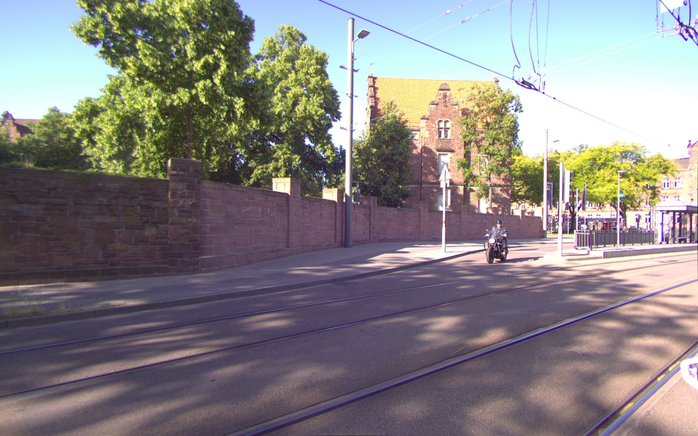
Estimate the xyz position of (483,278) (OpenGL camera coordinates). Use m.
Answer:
(3.61, -1.51, -9.77)

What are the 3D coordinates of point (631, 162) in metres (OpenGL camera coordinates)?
(40.76, 8.20, -52.13)

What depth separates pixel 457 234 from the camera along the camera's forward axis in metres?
27.3

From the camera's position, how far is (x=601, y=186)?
46364 mm

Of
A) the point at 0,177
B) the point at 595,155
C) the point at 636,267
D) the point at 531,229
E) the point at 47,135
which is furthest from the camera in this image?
the point at 47,135

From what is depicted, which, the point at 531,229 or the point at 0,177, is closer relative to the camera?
the point at 0,177

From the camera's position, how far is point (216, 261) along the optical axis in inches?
378

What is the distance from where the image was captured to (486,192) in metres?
39.6

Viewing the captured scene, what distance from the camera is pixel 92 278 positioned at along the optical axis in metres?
7.86

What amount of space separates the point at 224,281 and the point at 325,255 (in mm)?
5124

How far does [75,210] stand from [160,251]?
1.89 metres

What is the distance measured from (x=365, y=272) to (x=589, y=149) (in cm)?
5313

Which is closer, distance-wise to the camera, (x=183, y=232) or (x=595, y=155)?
(x=183, y=232)

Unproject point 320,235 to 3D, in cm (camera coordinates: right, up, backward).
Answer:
(-135, -61, -1541)

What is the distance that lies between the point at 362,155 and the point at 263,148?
15968 mm

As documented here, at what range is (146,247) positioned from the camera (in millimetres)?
8531

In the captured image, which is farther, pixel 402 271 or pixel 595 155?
pixel 595 155

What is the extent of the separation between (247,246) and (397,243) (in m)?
10.1

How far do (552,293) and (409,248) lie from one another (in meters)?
9.40

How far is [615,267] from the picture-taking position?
12589 mm

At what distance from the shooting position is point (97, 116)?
51.4 feet

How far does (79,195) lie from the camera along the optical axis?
25.7ft

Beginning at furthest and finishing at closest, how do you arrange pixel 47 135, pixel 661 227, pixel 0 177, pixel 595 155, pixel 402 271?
pixel 47 135 → pixel 595 155 → pixel 661 227 → pixel 402 271 → pixel 0 177
